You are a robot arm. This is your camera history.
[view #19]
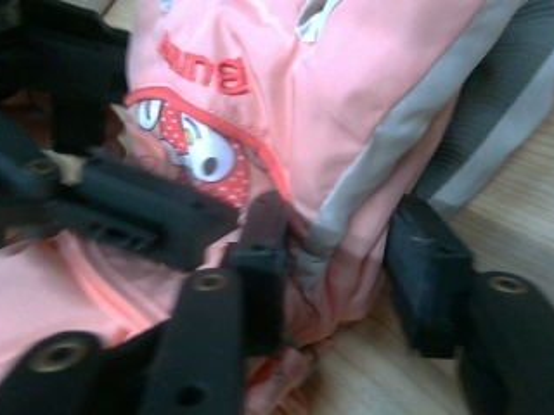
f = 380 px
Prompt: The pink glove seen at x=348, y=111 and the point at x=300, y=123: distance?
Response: 1.4 cm

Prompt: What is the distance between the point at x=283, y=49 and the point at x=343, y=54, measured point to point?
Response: 1.8 cm

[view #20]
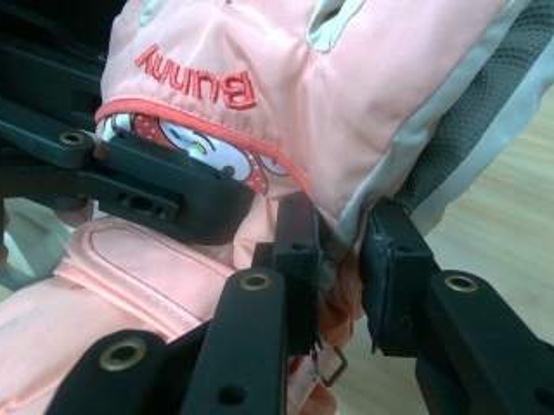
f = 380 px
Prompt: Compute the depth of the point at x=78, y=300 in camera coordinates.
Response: 10.4 cm

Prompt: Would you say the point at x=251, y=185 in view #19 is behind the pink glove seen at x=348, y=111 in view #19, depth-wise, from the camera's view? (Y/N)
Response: Y

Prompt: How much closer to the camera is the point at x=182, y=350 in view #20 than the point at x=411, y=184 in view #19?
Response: 2.7 cm

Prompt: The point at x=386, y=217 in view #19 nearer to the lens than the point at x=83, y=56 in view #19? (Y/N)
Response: Y

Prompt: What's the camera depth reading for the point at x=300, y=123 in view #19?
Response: 8.5 cm

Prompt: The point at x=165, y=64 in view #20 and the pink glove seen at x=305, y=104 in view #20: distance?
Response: 3.8 cm

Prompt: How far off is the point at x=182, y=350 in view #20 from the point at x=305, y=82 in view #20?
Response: 6.3 cm

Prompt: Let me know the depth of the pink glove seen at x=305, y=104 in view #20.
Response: 8.9 cm

